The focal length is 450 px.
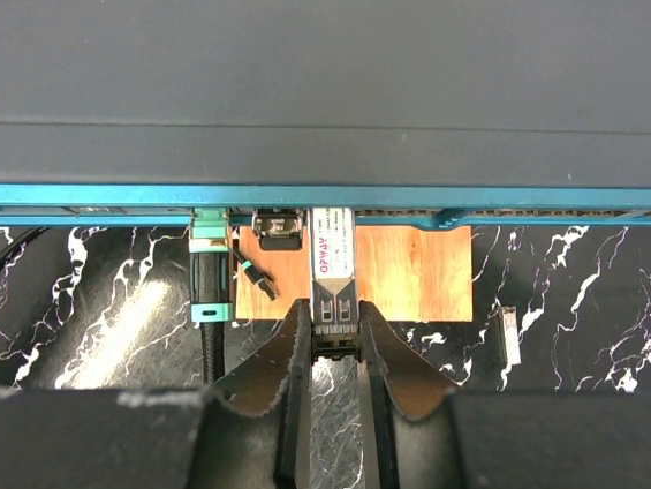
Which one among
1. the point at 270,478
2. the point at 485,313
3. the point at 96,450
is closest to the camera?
the point at 96,450

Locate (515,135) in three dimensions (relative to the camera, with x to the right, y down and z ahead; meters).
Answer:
(0.052, -0.030, 0.122)

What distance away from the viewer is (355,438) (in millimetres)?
413

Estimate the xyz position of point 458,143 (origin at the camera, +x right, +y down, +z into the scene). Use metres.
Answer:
(0.036, -0.027, 0.121)

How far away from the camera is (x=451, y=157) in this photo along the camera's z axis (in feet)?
0.396

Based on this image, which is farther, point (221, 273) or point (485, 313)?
point (485, 313)

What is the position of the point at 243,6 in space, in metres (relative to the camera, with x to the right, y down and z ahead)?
(-0.022, -0.064, 0.123)

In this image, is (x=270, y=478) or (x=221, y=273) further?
(x=221, y=273)

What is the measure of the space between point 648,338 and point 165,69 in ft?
1.709

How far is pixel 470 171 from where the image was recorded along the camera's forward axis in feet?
0.395

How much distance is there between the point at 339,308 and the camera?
0.133 meters

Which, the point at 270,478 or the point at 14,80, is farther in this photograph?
the point at 14,80

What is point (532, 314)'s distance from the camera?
0.443 metres

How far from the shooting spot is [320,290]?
0.437ft

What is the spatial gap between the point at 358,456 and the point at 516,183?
0.361m

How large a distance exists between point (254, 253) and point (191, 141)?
301 mm

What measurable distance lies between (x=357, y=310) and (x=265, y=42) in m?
0.079

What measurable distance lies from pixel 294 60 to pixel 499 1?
0.062m

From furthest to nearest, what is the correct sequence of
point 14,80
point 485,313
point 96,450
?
point 485,313 → point 14,80 → point 96,450

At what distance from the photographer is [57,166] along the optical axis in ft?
0.376

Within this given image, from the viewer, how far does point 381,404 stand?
6.7 cm

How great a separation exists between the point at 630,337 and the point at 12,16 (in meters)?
0.537

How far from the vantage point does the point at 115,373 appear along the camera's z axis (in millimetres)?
404
